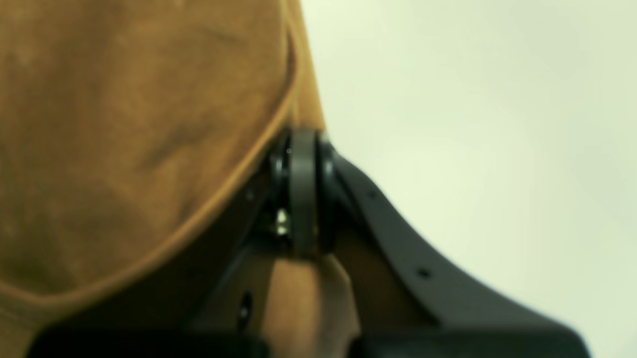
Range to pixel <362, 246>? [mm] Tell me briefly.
Close to 74 mm.
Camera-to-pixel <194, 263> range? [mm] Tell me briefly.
Depth: 60 mm.
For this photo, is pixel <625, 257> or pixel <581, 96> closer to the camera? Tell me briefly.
Pixel <581, 96> is in front.
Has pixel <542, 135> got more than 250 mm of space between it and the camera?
Nope
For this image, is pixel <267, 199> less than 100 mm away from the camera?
Yep
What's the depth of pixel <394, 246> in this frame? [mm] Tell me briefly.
I'd estimate 65 mm.
